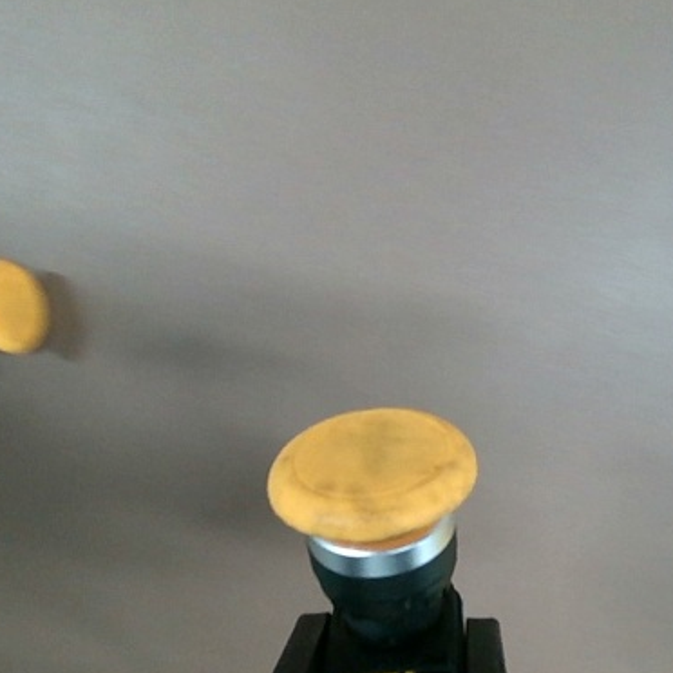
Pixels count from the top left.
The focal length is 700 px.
* **width across the yellow button located at 373,476:** 1.5 inches
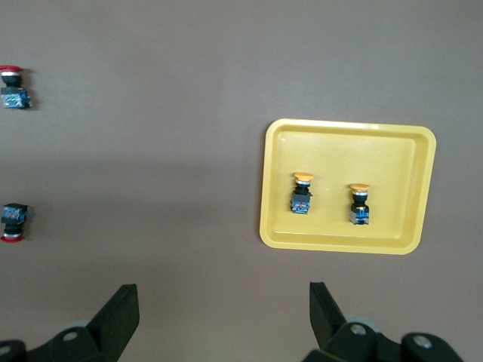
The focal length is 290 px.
* **width across the yellow tray:** 13.1 inches
